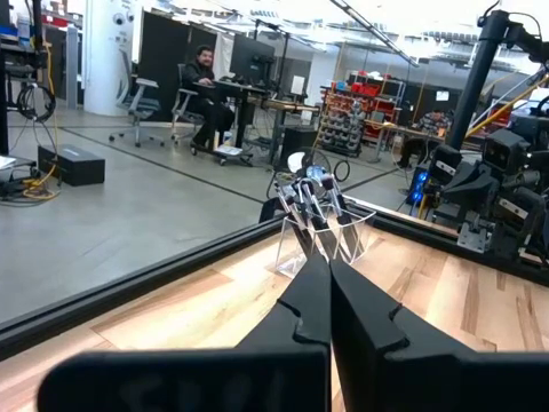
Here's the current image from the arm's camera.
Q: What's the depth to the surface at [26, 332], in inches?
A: approximately 11.2 in
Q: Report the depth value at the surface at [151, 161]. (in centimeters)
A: approximately 322.3 cm
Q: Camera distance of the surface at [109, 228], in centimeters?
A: approximately 211.6 cm
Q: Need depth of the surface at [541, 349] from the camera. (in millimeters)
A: approximately 355 mm
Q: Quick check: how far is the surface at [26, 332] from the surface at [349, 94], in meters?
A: approximately 3.930 m
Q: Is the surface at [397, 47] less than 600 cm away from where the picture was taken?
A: yes
